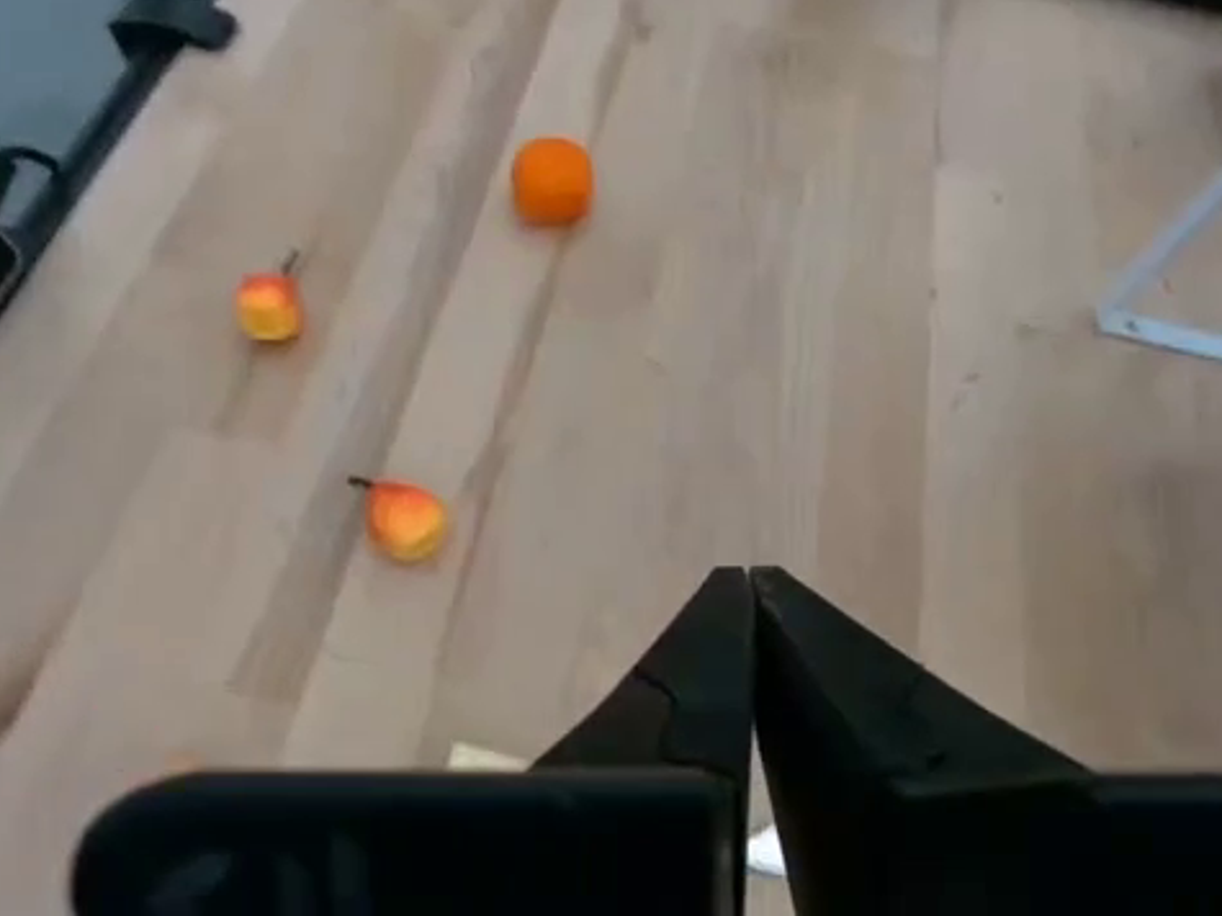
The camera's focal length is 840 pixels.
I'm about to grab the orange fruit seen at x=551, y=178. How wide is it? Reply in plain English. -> Close to 0.039m.
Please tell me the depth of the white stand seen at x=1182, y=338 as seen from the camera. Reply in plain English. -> 0.437m, roughly.
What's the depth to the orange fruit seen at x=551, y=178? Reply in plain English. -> It's about 0.402m away.
